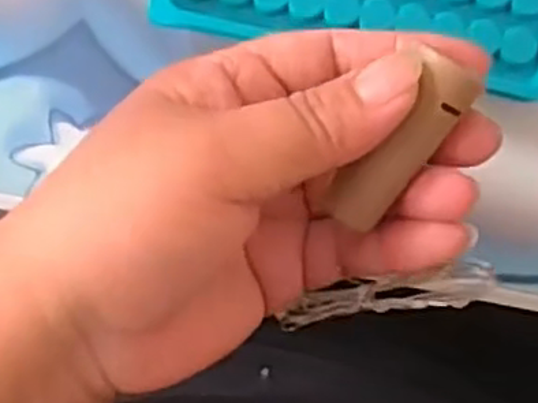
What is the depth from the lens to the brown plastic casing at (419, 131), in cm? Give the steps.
Edges: (457, 62), (345, 228)
Real size across the line of sight: about 5.1 cm
Size in the image = sqrt((457 - 345)^2 + (228 - 62)^2) = 200 px
Focal length: about 860 px
Distance from the camera = focal length * real size / size in the image = 860 * 5.1 / 200 = 21.9 cm
